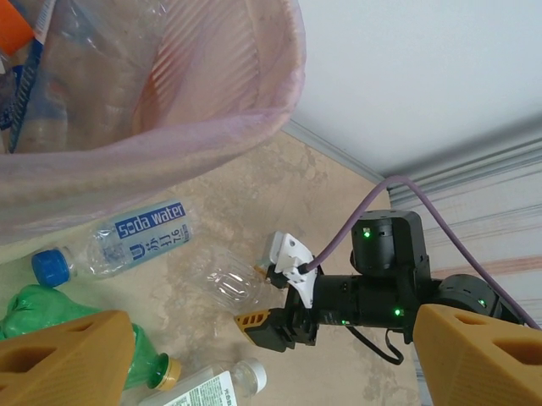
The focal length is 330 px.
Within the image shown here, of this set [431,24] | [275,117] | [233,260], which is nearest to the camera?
[275,117]

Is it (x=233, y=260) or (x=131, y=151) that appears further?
(x=233, y=260)

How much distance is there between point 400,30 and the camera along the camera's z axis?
1.778 ft

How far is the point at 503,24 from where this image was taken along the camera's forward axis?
533 millimetres

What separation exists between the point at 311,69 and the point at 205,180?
317 mm

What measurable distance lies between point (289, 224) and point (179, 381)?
0.297 m

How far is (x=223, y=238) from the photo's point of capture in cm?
46.4

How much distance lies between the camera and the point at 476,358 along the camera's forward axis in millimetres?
66

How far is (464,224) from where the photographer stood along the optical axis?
799mm

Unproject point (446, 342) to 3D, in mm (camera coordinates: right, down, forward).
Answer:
(42, 34, 77)

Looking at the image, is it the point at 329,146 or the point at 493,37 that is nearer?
the point at 493,37

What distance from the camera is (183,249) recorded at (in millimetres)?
414

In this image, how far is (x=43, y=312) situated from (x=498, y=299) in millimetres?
401

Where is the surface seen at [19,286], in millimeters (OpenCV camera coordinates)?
(-220, 76, 289)

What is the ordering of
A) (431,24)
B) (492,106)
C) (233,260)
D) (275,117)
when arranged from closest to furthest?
(275,117), (233,260), (431,24), (492,106)

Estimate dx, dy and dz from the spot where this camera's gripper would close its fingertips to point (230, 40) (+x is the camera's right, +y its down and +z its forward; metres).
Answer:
(-0.019, -0.112, 0.065)

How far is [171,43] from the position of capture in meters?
0.181

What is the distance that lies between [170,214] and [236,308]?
0.172 meters

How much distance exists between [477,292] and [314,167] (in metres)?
0.418

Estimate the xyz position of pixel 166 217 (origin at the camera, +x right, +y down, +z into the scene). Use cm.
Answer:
(-10.6, 1.8, 34.5)

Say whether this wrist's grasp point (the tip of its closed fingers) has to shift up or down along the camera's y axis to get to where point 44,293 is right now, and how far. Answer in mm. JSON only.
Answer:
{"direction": "down", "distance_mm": 41}

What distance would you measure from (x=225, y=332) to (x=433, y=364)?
0.374m

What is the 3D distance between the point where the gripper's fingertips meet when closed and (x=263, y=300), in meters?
0.405

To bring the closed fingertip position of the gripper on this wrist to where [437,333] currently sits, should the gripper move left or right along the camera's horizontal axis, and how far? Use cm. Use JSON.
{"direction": "right", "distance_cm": 4.1}

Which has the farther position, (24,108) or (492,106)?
(492,106)

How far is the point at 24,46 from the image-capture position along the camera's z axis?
161 mm

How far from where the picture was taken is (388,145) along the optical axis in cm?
85.4
